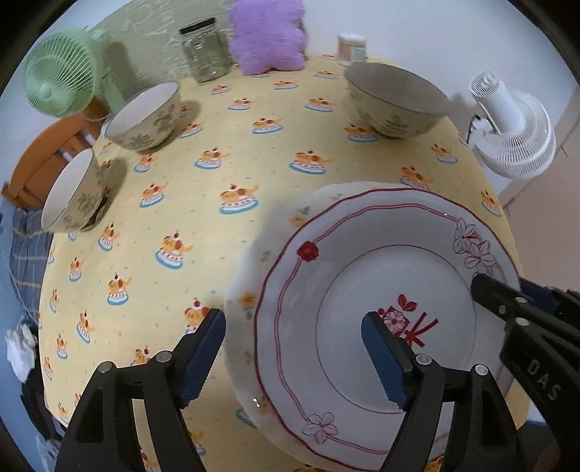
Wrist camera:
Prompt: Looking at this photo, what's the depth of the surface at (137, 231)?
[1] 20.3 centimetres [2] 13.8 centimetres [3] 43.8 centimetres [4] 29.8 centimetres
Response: [1]

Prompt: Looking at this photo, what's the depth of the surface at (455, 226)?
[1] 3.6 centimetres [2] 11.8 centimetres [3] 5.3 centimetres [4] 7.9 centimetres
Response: [2]

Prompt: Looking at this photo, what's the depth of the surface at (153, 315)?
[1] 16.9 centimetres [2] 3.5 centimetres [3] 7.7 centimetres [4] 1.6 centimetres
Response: [1]

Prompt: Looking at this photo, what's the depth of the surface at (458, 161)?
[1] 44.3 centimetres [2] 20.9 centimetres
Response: [2]

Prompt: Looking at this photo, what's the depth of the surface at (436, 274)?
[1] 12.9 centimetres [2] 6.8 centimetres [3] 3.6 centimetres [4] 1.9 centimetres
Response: [1]

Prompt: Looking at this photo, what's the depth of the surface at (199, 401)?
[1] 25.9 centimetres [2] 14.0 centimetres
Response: [2]

